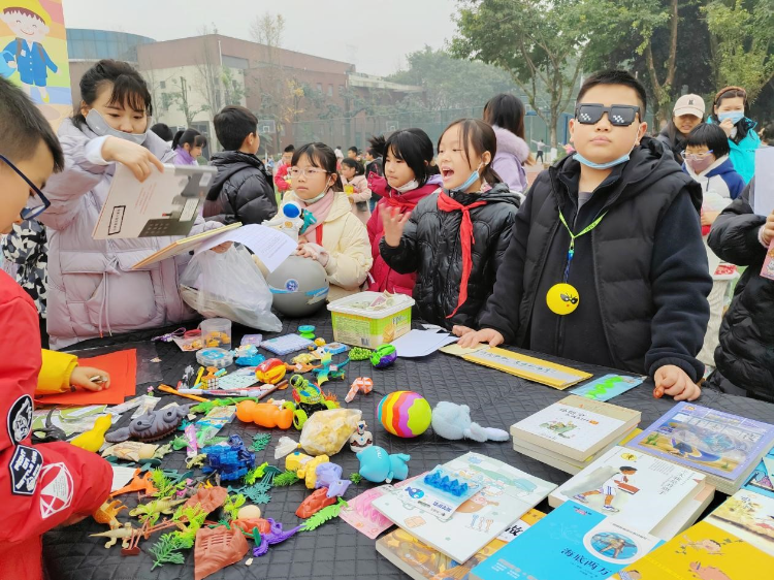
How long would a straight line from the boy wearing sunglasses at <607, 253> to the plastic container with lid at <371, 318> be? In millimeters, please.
Around 578 millimeters.
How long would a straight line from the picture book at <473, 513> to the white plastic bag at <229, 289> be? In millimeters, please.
Around 1005 millimeters.
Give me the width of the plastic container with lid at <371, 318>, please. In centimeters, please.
19.2 centimeters
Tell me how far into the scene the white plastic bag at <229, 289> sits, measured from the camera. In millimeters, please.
It's 1731 millimeters away.
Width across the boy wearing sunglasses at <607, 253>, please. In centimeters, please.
I'd estimate 46.2 centimeters.
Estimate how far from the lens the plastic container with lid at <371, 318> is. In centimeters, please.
About 157.2 centimeters.
